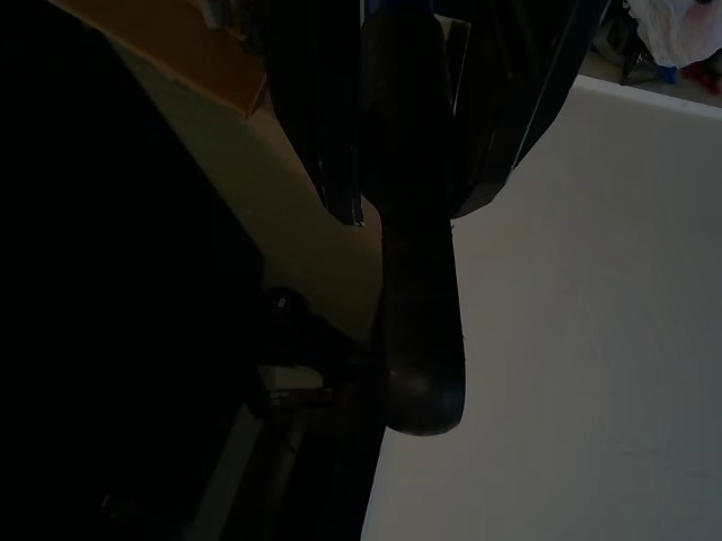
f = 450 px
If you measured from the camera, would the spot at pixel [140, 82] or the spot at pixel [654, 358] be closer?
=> That would be the spot at pixel [654, 358].
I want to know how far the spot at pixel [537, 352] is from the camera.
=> I'd say 0.434 m.
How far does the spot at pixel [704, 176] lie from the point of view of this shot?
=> I'd estimate 0.575 m.
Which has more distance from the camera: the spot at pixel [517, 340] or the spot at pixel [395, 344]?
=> The spot at pixel [517, 340] is the more distant one.
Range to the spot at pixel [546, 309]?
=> I'd say 0.459 m.
